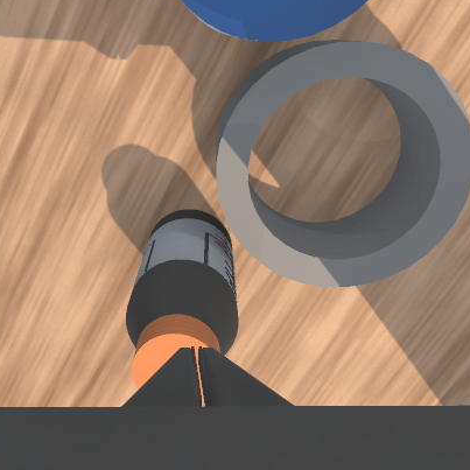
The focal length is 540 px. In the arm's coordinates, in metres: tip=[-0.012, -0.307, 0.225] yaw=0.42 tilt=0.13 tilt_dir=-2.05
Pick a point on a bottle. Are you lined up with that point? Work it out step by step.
Bottle: pixel (182, 292)
Spot straight below the gripper: (205, 181)
Offset right in the picture ≈ -0.007 m
Offset up in the picture ≈ -0.019 m
Picture right, in the arm's axes = (cos(yaw), sin(yaw)) = (cos(0.42), sin(0.42)) = (0.913, 0.408)
Picture up, in the arm's axes = (-sin(yaw), cos(yaw)) = (-0.408, 0.913)
Move = offset right × picture right + offset up × picture up = -0.007 × (0.913, 0.408) + (-0.019) × (-0.408, 0.913) = (0.001, -0.020) m
New position = tip + move = (-0.012, -0.307) + (0.001, -0.020) = (-0.011, -0.327) m
Length of the move = √(0.001² + (-0.020)²) = 0.02002 m
Lined up (within 0.02 m)? 0.02002 ≥ 0.02, so no
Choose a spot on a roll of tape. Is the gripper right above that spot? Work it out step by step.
Roll of tape: pixel (401, 204)
Spot straight below the gripper: (205, 181)
Offset right in the picture ≈ 0.088 m
Offset up in the picture ≈ 0.000 m
Picture right, in the arm's axes = (cos(yaw), sin(yaw)) = (cos(0.42), sin(0.42)) = (0.913, 0.408)
Picture up, in the arm's axes = (-sin(yaw), cos(yaw)) = (-0.408, 0.913)
Move = offset right × picture right + offset up × picture up = 0.088 × (0.913, 0.408) + 0.000 × (-0.408, 0.913) = (0.080, 0.036) m
New position = tip + move = (-0.012, -0.307) + (0.080, 0.036) = (0.068, -0.271) m
Length of the move = √(0.080² + 0.036²) = 0.088 m
Lined up (within 0.02 m)? 0.088 ≥ 0.02, so no
